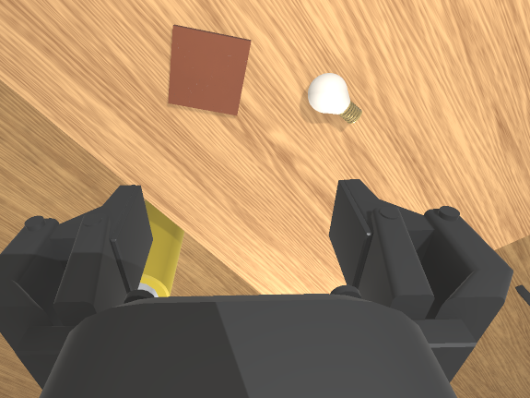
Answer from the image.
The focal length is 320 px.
Query: For the tile, what's the left/right correction for the gripper in centimeters?
Result: left by 2.7 cm
Query: How far do the fingertips need to slide left or right to match up with the bulb in centimeters?
Result: right by 8.5 cm
Query: Current distance from fingertips to the spot at (322,4) in centimeters?
Result: 24.5 cm
Query: The spot at (281,242) right of the gripper? Return a boolean.
Result: true
Query: how far forward along the tool axis is the bulb relative to the finger tips
Report lengths in centimeters.
Result: 19.3 cm
Query: What is the fingertip distance to the spot at (239,214) in centimeters?
Result: 29.3 cm
Query: Suppose you drive the end effector forward by 40 cm. Would you still come up short of the tile? Return a boolean.
Result: false
